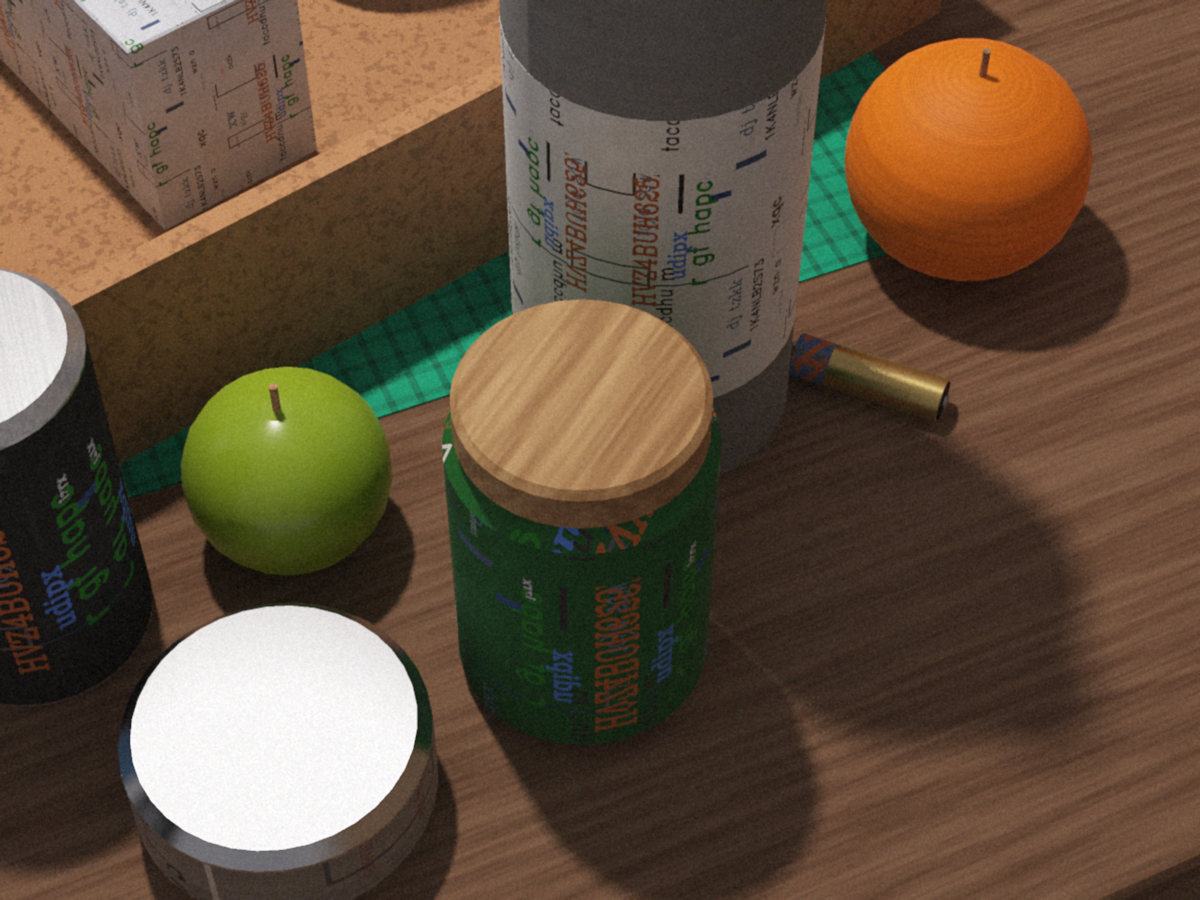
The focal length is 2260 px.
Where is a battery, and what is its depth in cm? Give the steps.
Location: (869, 377)
Opposite edges: (792, 352), (947, 402)
Size in the image = sqrt((947 - 792)^2 + (402 - 352)^2) = 163 px
Physical size ≈ 5.2 cm
Distance from the camera = focal length * physical size / size in the image = 2260 * 5.2 / 163 = 72.1 cm
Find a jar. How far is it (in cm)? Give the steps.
Location: (582, 518)
Opposite edges: (448, 513), (714, 531)
Size in the image = sqrt((714 - 448)^2 + (531 - 513)^2) = 267 px
Physical size ≈ 7.0 cm
Distance from the camera = focal length * physical size / size in the image = 2260 * 7.0 / 267 = 59.3 cm
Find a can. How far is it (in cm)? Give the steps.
Location: (280, 756)
Opposite edges: (118, 750), (436, 750)
Size in the image = 436 - 118 = 318 px
Physical size ≈ 8.5 cm
Distance from the camera = focal length * physical size / size in the image = 2260 * 8.5 / 318 = 60.4 cm
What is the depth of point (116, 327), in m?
0.667
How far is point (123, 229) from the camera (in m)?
0.768
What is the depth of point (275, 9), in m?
0.735
